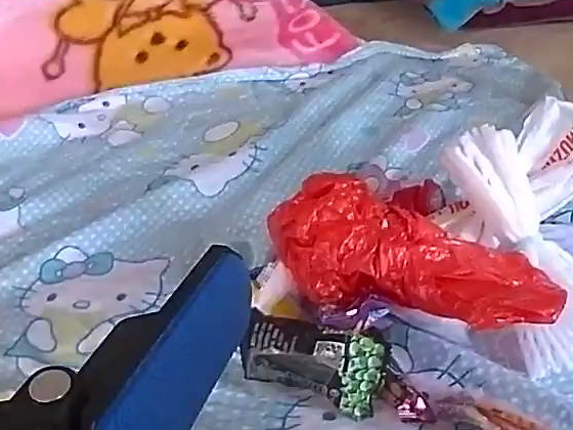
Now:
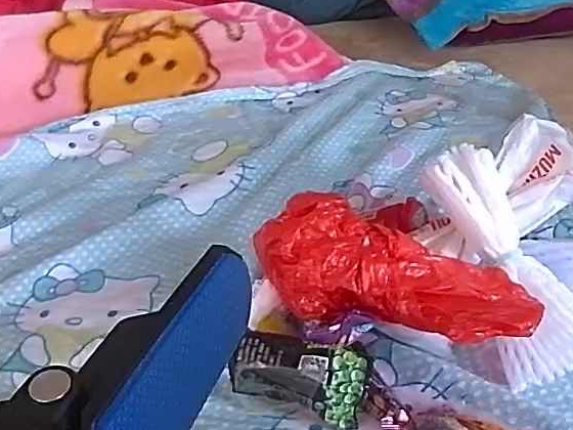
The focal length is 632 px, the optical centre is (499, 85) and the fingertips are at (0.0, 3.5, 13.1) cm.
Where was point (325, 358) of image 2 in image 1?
[341, 345]
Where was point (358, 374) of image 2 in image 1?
[375, 360]
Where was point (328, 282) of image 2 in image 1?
[345, 265]
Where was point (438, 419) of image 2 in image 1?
[456, 407]
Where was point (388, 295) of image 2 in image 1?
[406, 279]
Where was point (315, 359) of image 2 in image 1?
[331, 346]
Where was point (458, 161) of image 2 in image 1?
[479, 142]
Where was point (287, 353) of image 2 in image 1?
[301, 339]
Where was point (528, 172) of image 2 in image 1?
[549, 155]
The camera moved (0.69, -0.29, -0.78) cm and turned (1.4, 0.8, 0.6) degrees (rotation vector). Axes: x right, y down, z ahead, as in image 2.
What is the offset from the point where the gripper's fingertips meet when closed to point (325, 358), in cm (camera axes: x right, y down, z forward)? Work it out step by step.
In image 1: (341, 345)
Lens distortion: too large to triangulate
Depth by eye ≈ 26.6 cm
Right of the camera ≈ -8.1 cm
Down from the camera ≈ 12.7 cm
From the fingertips = (right, down, depth) - fingertips = (-8.1, 12.7, 26.6) - (0.0, 3.5, 13.1) = (-8.1, 9.2, 13.5) cm
Between the fingers? no
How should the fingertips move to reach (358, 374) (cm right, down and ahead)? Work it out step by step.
In image 1: (375, 360)
Lens distortion: too large to triangulate
Depth by eye ≈ 26.9 cm
Right of the camera ≈ -6.6 cm
Down from the camera ≈ 13.5 cm
From the fingertips = (right, down, depth) - fingertips = (-6.6, 13.5, 26.9) - (0.0, 3.5, 13.1) = (-6.6, 10.0, 13.8) cm
Between the fingers? no
